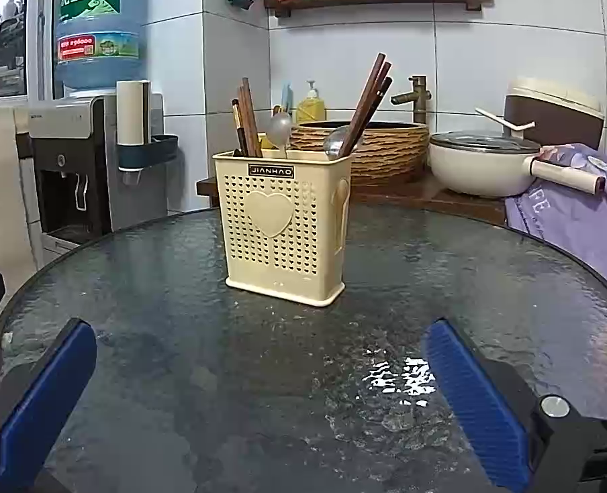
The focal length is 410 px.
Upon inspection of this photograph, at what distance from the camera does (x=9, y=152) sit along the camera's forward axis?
98.1 centimetres

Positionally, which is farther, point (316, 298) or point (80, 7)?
point (80, 7)

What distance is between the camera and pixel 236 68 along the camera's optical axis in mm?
1199

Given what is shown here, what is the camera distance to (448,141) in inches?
34.45

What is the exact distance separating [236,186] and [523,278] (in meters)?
0.388

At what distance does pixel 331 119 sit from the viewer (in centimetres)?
137.6

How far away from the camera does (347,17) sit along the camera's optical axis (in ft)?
4.053

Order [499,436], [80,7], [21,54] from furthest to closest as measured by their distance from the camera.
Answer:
[21,54] → [80,7] → [499,436]

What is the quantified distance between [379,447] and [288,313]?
0.660 ft

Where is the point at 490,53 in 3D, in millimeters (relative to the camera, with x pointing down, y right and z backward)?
(-586, 609, -1108)

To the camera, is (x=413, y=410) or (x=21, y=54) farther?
(x=21, y=54)

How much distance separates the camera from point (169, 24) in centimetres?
104.5

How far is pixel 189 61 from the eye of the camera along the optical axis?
3.491 ft

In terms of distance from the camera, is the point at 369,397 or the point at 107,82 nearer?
the point at 369,397

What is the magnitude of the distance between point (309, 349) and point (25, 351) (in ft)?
0.895

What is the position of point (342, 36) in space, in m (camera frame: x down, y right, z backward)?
(-0.703, 0.144, -1.265)

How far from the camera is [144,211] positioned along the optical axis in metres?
1.157

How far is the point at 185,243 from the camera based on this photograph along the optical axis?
628 millimetres

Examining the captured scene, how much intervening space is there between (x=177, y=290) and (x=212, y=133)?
778mm

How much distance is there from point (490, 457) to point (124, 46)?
3.957 feet

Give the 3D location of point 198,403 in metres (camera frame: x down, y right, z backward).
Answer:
(0.121, -0.077, -0.292)

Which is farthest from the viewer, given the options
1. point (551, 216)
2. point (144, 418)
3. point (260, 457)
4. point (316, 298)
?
point (551, 216)

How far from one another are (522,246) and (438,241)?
0.145m
